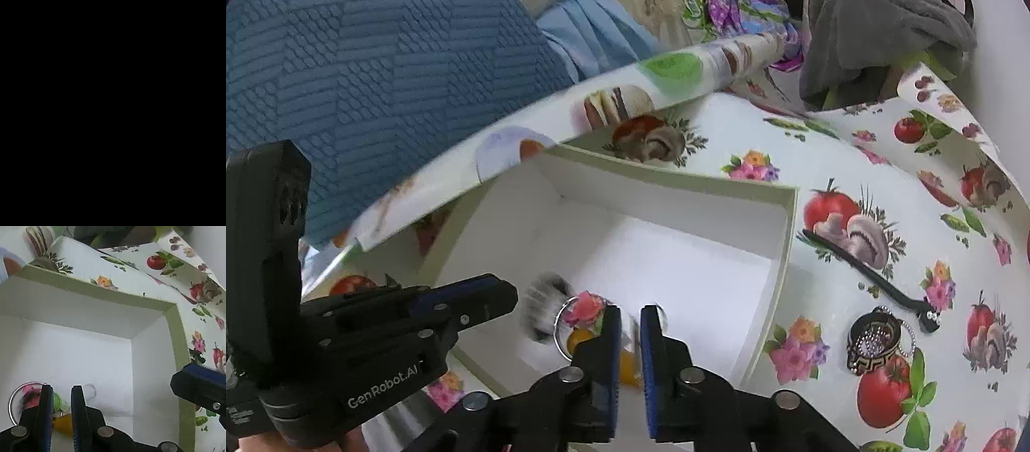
the point at (x=80, y=360) camera depth = 0.270 m.
the point at (x=35, y=370) depth value = 0.235 m.
depth difference (the point at (x=99, y=352) farther than the point at (x=128, y=303)) = 0.065 m.
depth to the point at (x=110, y=372) = 0.285 m.
more distant of the point at (x=46, y=337) / the point at (x=129, y=262) = The point at (x=129, y=262).
